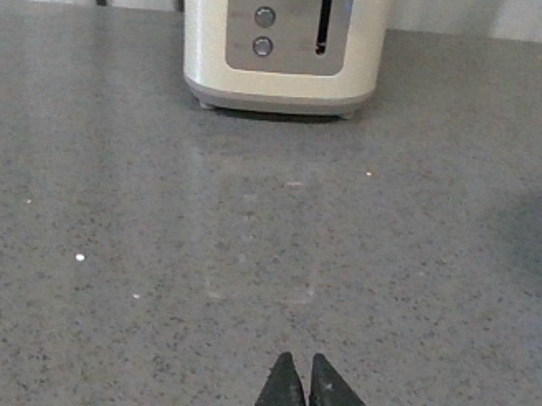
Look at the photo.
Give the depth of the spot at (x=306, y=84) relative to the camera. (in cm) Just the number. 48.9
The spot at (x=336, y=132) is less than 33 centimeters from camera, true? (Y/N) N
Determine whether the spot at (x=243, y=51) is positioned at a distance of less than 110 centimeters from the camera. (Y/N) Y
